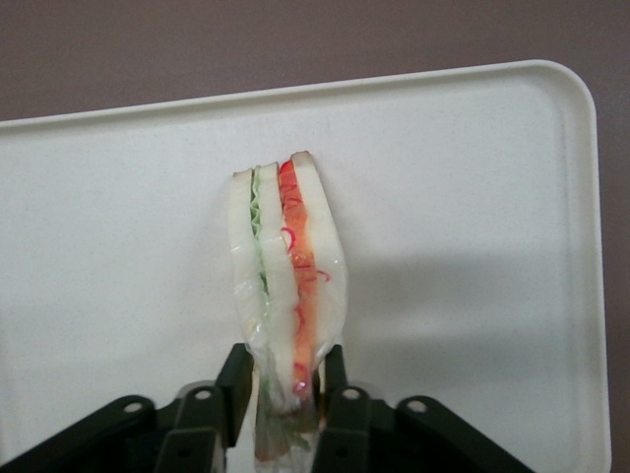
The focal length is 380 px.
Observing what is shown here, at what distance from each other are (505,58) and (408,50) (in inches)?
2.22

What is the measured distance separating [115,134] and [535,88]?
0.803ft

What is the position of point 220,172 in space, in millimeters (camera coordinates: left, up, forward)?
(57, 40, 224)

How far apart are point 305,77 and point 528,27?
130 millimetres

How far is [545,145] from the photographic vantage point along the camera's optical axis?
8.67 inches

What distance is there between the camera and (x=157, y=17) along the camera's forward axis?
219 mm

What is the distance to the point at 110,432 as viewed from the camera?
0.323 feet

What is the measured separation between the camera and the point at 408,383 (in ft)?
0.762

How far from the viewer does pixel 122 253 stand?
0.750ft

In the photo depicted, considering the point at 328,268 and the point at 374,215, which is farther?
the point at 374,215

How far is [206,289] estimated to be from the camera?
9.04 inches

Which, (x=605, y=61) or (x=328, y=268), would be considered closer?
(x=328, y=268)

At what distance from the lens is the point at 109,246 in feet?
0.749

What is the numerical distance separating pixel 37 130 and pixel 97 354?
138mm

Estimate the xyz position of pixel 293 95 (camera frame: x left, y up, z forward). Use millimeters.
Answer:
(14, 84, 219)

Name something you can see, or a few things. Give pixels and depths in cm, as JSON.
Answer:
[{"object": "sandwich", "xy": [285, 286], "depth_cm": 15.7}, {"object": "tray", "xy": [472, 197], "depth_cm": 22.3}]

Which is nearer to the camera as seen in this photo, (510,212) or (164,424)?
(164,424)

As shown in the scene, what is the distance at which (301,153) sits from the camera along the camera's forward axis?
0.713 feet
